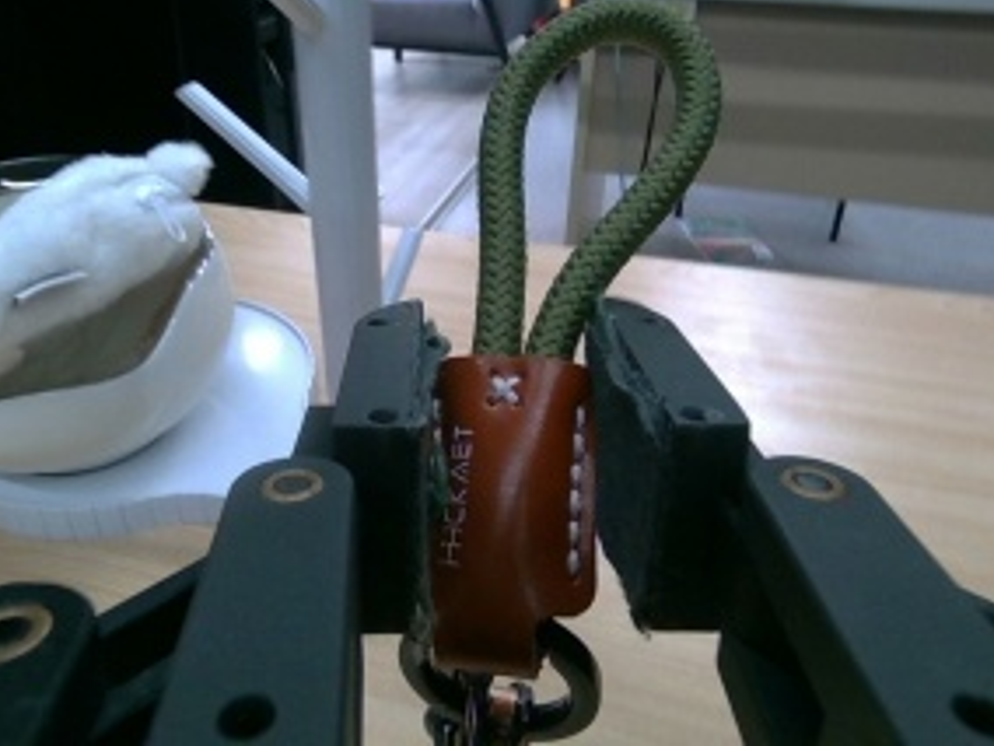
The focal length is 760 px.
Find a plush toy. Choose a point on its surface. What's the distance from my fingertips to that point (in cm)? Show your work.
Where the fingertips would meet: at (506, 369), depth ≈ 11.2 cm
Plush toy: at (96, 232), depth ≈ 24.8 cm
Ahead = object depth − fingertip depth = 24.8 − 11.2 = 13.6 cm
Right of the fingertips ≈ -12.3 cm
Down from the fingertips ≈ -3.7 cm
Straight-line distance = √(ahead² + right² + down²) = √(13.6² + (-12.3)² + (-3.7)²) = 18.7 cm
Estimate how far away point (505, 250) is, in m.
0.101
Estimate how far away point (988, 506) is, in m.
0.307
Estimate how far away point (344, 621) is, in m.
0.055
